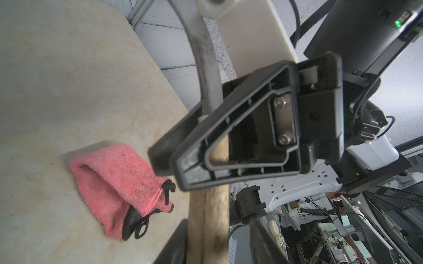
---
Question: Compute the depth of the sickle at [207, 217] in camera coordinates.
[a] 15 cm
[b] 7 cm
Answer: [b]

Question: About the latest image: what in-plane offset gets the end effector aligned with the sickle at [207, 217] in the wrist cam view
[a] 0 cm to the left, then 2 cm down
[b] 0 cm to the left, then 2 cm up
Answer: [b]

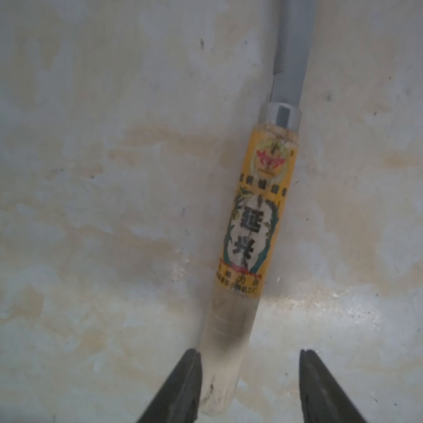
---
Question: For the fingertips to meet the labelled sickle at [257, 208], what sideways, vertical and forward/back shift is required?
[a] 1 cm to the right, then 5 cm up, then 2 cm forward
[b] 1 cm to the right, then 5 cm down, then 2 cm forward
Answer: [a]

